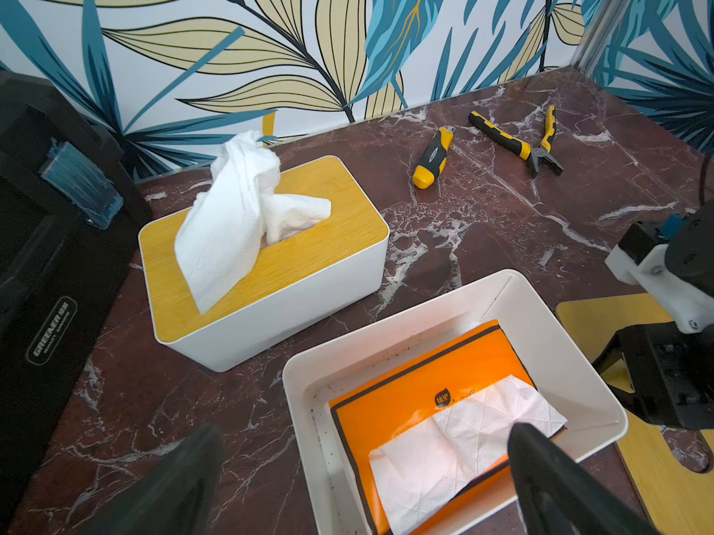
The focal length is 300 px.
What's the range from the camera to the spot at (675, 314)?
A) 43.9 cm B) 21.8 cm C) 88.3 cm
B
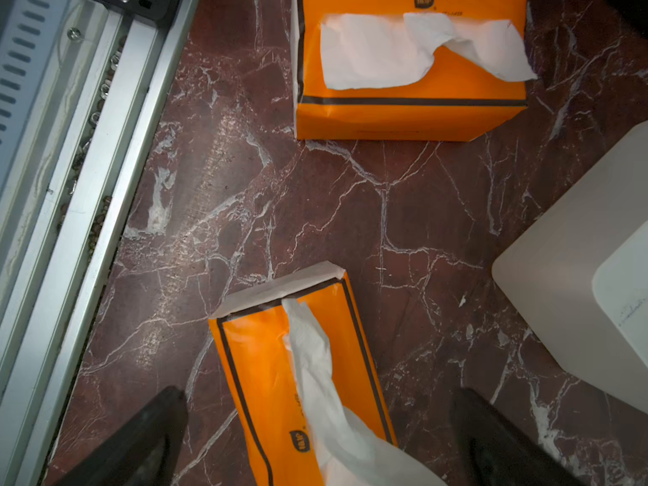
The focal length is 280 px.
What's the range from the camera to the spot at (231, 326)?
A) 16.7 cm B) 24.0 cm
A
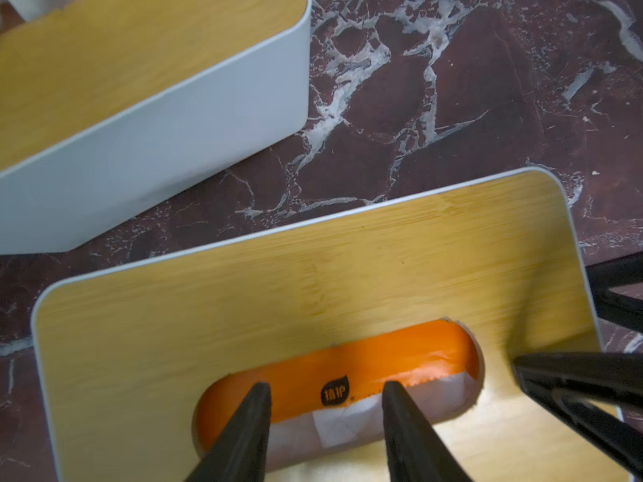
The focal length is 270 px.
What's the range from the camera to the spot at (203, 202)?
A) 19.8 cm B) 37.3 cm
A
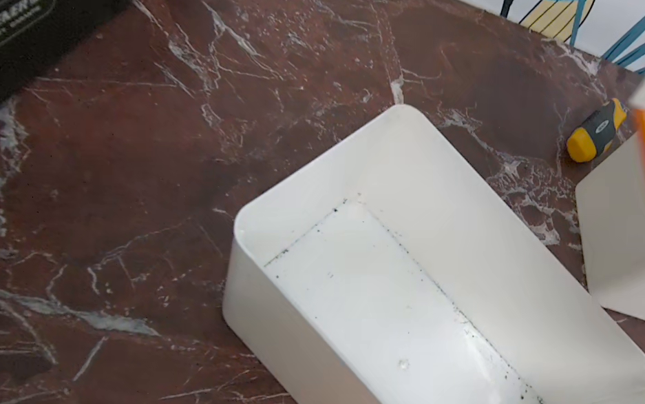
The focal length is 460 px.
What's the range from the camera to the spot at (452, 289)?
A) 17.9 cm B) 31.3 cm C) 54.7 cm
B
